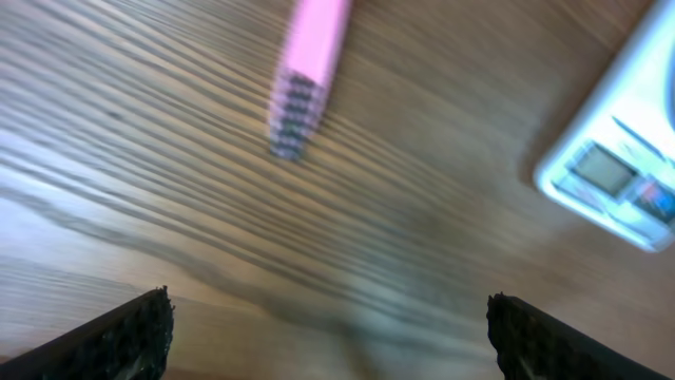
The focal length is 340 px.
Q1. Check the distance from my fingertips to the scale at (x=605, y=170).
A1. approx. 241 mm

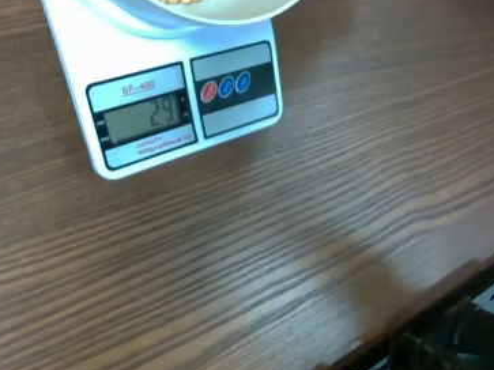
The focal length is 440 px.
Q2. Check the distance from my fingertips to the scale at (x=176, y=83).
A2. approx. 223 mm

